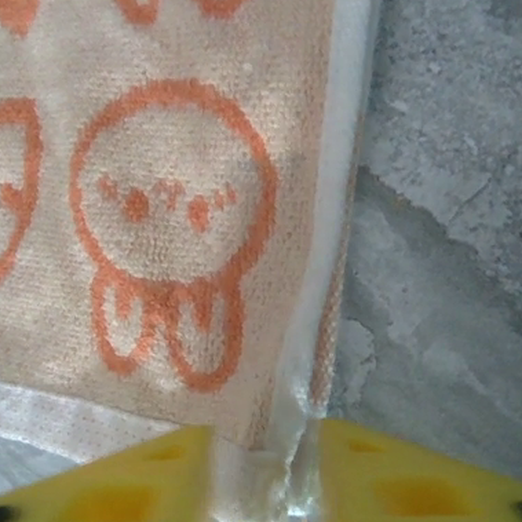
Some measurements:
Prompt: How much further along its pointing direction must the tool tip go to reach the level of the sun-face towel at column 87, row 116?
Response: approx. 0.051 m

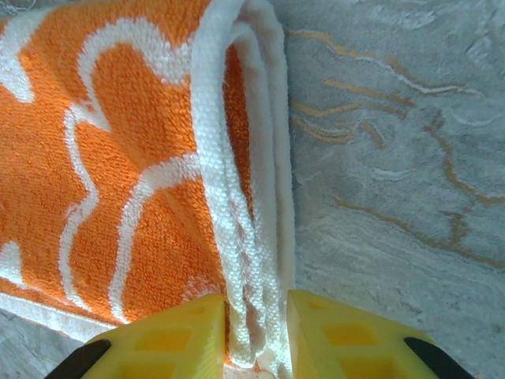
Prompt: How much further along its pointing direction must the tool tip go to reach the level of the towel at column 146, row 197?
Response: approx. 0.016 m

